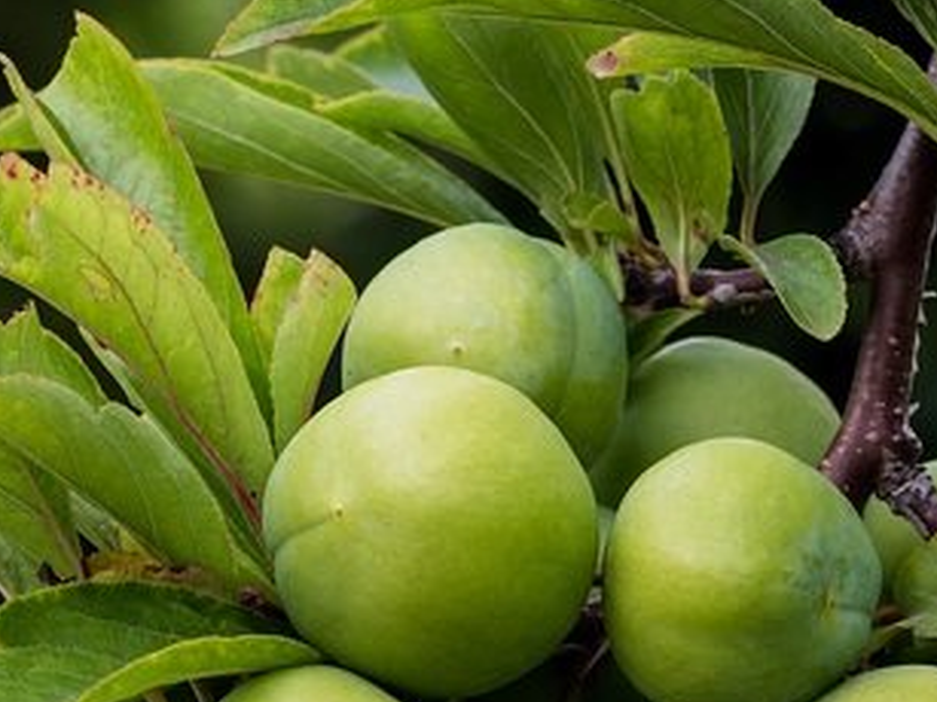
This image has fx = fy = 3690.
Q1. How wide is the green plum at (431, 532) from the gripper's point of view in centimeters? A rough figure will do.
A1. Somewhere near 4 cm.

